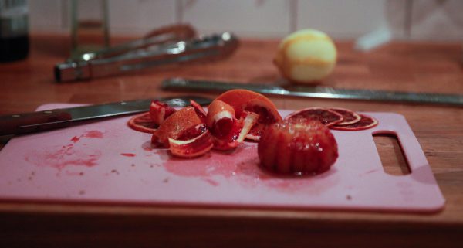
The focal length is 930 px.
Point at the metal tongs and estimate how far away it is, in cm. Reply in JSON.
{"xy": [147, 54], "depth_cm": 111.2}
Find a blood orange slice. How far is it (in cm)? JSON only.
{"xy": [317, 115], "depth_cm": 88.6}
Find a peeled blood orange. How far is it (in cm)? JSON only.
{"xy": [297, 147], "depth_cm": 75.4}
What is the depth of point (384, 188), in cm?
74.2
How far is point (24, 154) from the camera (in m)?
0.80
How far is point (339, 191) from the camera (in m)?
0.74
